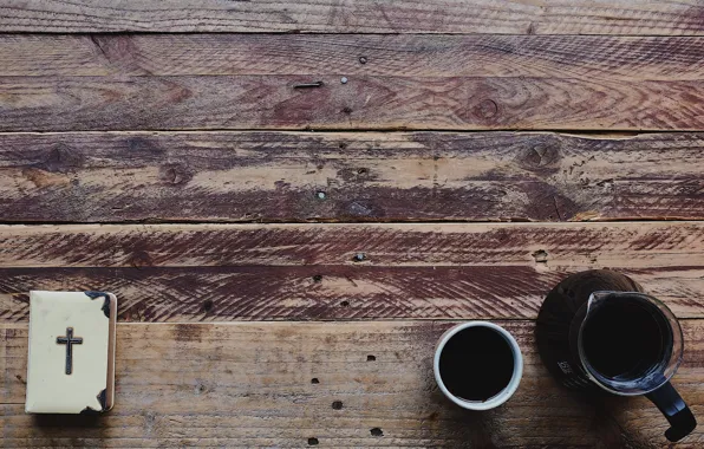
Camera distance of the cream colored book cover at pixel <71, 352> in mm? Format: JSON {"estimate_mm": 1033}
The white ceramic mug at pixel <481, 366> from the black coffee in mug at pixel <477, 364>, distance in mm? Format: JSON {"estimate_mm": 4}
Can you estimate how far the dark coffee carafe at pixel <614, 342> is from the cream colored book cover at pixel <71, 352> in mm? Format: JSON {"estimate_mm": 522}
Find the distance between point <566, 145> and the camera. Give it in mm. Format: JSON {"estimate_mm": 1075}
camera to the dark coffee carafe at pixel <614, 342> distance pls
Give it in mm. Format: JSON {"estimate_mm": 999}
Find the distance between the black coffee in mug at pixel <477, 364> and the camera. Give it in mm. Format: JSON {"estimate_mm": 1016}
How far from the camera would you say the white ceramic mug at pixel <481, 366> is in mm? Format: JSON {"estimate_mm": 1016}
